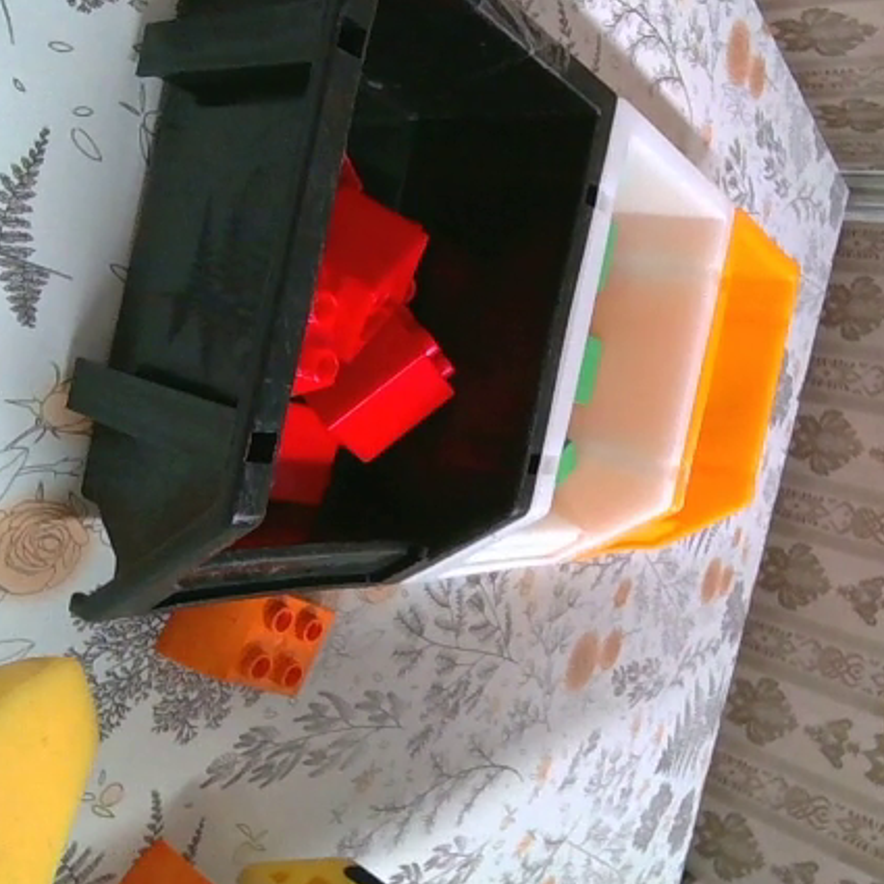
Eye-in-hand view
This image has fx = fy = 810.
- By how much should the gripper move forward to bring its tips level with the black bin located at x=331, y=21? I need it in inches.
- Around 4.5 in to go.
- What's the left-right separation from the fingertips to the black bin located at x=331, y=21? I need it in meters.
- 0.032 m left, more or less.
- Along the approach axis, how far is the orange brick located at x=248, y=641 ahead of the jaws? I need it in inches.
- 5.1 in ahead.
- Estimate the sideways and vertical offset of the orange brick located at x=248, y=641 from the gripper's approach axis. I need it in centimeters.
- Move the gripper 7.5 cm left and 11.3 cm down.
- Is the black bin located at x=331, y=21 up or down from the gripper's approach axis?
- In the gripper's frame, pointing straight at the black bin located at x=331, y=21 requires the gripper to move up.
